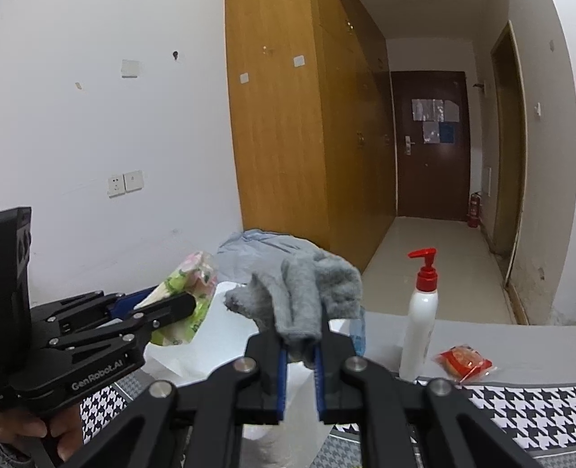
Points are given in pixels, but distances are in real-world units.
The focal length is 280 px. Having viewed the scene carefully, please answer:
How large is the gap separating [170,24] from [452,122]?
3353 millimetres

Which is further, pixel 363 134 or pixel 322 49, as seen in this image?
pixel 363 134

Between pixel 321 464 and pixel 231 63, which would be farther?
pixel 231 63

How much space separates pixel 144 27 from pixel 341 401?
153.1 centimetres

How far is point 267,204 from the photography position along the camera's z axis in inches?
64.50

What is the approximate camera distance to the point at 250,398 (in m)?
0.069

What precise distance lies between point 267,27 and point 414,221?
9.890ft

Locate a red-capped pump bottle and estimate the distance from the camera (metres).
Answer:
(420, 325), 0.305 metres

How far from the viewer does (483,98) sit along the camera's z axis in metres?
2.380

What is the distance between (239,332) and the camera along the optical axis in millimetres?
359

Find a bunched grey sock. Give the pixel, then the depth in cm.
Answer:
(308,294), 11.2 cm

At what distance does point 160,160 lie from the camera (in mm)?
1184

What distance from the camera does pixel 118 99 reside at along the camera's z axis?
92.9 cm

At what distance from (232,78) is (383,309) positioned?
1.772 metres

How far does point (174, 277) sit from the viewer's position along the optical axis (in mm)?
190

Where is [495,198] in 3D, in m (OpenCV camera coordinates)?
(2.107, -0.375, 2.211)

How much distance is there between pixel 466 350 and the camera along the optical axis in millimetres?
337

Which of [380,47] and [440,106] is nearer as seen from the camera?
[380,47]

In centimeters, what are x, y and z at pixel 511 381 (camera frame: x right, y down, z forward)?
(33.7, 22.3, 26.7)
